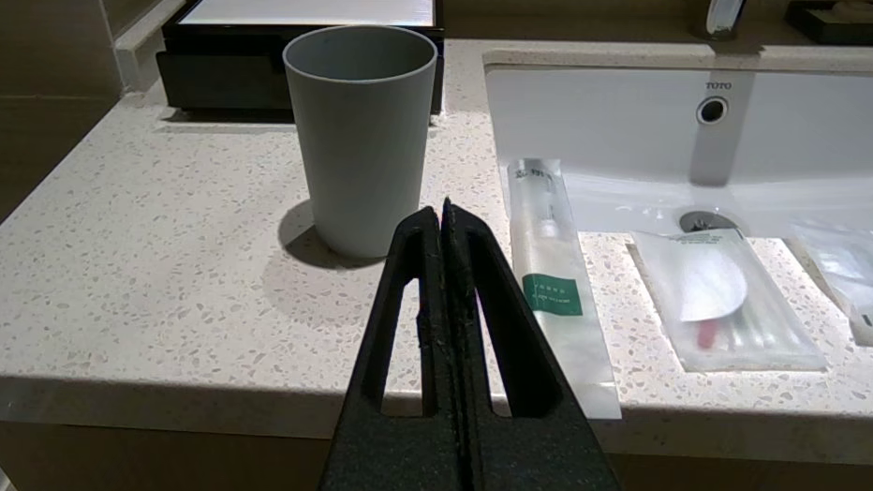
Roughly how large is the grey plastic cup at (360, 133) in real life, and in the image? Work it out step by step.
Real span ≈ 12.8 cm
Edges: (360, 25), (360, 257)
Span in the image = 257 − 25 = 232 px
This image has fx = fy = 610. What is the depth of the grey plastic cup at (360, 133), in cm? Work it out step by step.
Depth = focal length × real span / span in the image = 610 × 12.8 / 232 = 33.7 cm
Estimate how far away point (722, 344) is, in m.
0.29
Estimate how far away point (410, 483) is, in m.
0.07
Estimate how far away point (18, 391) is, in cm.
29.2
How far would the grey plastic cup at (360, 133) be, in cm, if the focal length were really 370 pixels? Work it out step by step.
Depth = focal length × real span / span in the image = 370 × 12.8 / 232 = 20.4 cm
